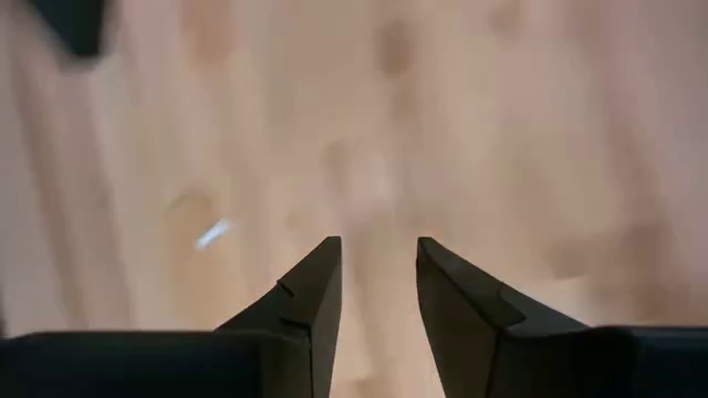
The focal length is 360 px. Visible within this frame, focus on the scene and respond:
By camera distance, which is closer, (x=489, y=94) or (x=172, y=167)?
(x=489, y=94)

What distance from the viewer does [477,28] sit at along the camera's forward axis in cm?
21.1

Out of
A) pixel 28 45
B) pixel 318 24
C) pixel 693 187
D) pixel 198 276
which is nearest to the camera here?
pixel 693 187

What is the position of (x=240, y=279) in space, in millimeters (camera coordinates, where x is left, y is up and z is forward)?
(79, -58, 253)

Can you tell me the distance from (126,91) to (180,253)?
0.432 feet

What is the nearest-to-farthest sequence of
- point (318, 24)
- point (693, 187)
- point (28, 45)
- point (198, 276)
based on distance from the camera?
point (693, 187) < point (318, 24) < point (198, 276) < point (28, 45)

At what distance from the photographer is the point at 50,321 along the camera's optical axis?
0.30 meters

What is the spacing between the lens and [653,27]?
19.0cm

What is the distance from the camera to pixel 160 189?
267 millimetres

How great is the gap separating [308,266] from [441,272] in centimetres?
3.1

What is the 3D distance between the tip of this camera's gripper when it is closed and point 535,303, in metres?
0.05

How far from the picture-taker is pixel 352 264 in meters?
0.23

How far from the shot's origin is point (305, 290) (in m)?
0.07

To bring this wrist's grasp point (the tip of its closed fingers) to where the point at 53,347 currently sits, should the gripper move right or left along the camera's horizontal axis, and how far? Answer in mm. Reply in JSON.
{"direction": "left", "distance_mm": 39}

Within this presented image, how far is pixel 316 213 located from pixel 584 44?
18.5 cm

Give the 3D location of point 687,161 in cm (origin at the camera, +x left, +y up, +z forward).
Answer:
(-17.7, 1.9, 18.7)

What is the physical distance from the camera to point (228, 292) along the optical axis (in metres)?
0.26

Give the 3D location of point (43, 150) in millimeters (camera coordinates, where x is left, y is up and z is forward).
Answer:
(255, 38, 293)

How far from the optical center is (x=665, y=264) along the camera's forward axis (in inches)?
7.52

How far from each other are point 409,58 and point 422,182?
78 millimetres

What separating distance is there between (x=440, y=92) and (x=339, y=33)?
7.7 cm

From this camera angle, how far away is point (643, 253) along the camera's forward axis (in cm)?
19.3

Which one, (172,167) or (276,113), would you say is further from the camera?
(172,167)

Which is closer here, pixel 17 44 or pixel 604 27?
pixel 604 27

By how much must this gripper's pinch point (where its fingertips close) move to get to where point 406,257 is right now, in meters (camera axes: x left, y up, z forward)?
(-0.024, -0.019, 0.116)

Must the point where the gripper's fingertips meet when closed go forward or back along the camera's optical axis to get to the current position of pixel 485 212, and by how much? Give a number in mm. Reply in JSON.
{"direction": "forward", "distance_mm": 104}
